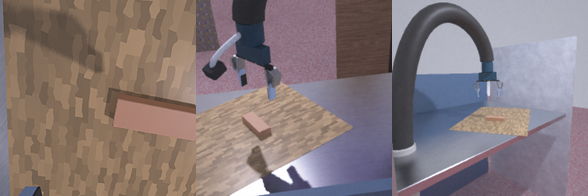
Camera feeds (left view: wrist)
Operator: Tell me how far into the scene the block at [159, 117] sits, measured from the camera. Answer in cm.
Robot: 22.8 centimeters
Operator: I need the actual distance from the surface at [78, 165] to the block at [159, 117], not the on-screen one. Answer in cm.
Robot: 13.8 centimeters
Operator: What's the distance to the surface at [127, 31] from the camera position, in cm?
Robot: 21.9 centimeters
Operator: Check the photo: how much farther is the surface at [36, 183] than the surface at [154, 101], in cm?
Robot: 7.8 centimeters
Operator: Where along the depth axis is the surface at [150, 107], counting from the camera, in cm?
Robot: 22.5 centimeters
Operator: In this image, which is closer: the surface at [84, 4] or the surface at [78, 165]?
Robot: The surface at [84, 4]
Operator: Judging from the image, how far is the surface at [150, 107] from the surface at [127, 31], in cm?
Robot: 9.0 centimeters
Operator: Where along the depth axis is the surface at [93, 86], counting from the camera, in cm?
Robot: 24.8 centimeters
